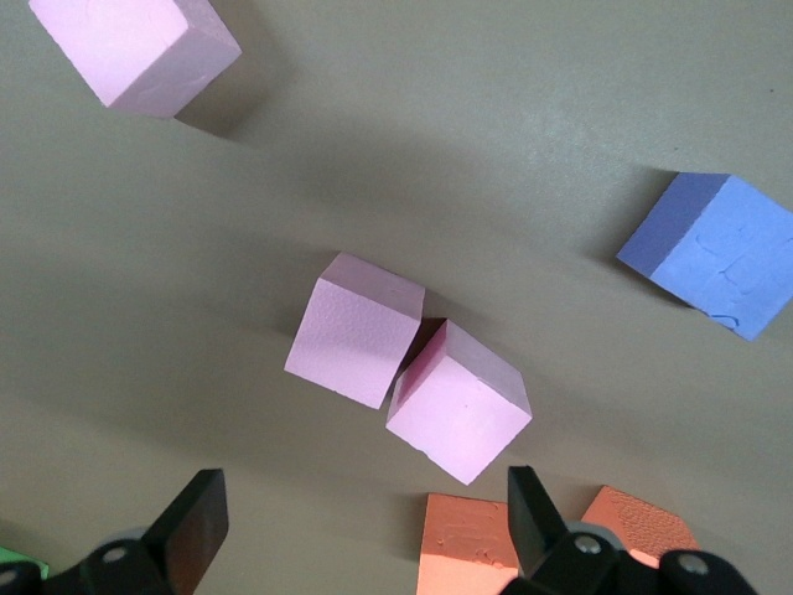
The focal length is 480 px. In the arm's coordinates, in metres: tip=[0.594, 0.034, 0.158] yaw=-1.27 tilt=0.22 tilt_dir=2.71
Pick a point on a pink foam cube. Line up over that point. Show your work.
Pink foam cube: at (362, 319)
Where the gripper would land: (404, 358)
Gap right in the image ≈ -0.022 m
Gap up in the image ≈ 0.021 m
Image right, in the arm's axes = (cos(yaw), sin(yaw)) = (cos(-1.27), sin(-1.27)) = (0.296, -0.955)
Image up, in the arm's axes = (-sin(yaw), cos(yaw)) = (0.955, 0.296)
Move = gap right × image right + gap up × image up = -0.022 × (0.296, -0.955) + 0.021 × (0.955, 0.296) = (0.014, 0.027) m
Goal = tip + move = (0.594, 0.034) + (0.014, 0.027) = (0.608, 0.061) m
Distance to move = √(0.014² + 0.027²) = 0.030 m
Lined up to begin with (within 0.02 m)? 0.030 ≥ 0.02, so no
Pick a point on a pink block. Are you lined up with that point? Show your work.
Pink block: at (461, 408)
Where the gripper would land: (404, 358)
Gap right in the image ≈ 0.031 m
Gap up in the image ≈ -0.031 m
Image right, in the arm's axes = (cos(yaw), sin(yaw)) = (cos(-1.27), sin(-1.27)) = (0.296, -0.955)
Image up, in the arm's axes = (-sin(yaw), cos(yaw)) = (0.955, 0.296)
Move = gap right × image right + gap up × image up = 0.031 × (0.296, -0.955) + (-0.031) × (0.955, 0.296) = (-0.020, -0.039) m
Goal = tip + move = (0.594, 0.034) + (-0.020, -0.039) = (0.574, -0.005) m
Distance to move = √((-0.020)² + (-0.039)²) = 0.044 m
Lined up (within 0.02 m)? 0.044 ≥ 0.02, so no
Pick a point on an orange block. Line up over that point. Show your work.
Orange block: at (648, 529)
Where the gripper would land: (404, 358)
Gap right in the image ≈ 0.153 m
Gap up in the image ≈ -0.128 m
Image right, in the arm's axes = (cos(yaw), sin(yaw)) = (cos(-1.27), sin(-1.27)) = (0.296, -0.955)
Image up, in the arm's axes = (-sin(yaw), cos(yaw)) = (0.955, 0.296)
Move = gap right × image right + gap up × image up = 0.153 × (0.296, -0.955) + (-0.128) × (0.955, 0.296) = (-0.077, -0.184) m
Goal = tip + move = (0.594, 0.034) + (-0.077, -0.184) = (0.517, -0.150) m
Distance to move = √((-0.077)² + (-0.184)²) = 0.199 m
Lined up to begin with (within 0.02 m)? 0.199 ≥ 0.02, so no
